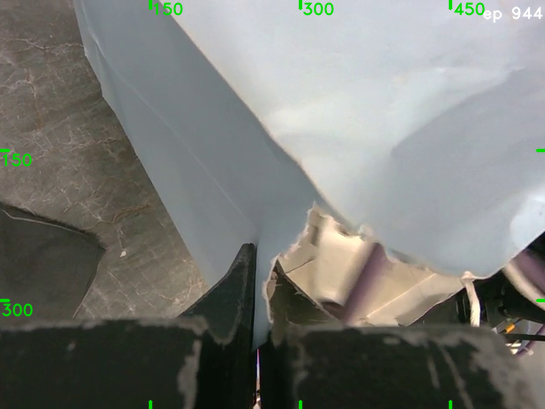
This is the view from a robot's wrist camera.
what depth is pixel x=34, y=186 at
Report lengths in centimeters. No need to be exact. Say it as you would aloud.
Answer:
Twenty-five centimetres
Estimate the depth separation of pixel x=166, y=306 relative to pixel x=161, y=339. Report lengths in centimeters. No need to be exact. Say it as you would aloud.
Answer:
Twenty-six centimetres
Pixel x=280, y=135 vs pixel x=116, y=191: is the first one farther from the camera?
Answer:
No
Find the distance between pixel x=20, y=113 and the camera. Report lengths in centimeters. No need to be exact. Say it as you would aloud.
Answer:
Twenty-four centimetres
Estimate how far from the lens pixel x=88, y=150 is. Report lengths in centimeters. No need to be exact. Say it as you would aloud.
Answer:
Twenty-six centimetres
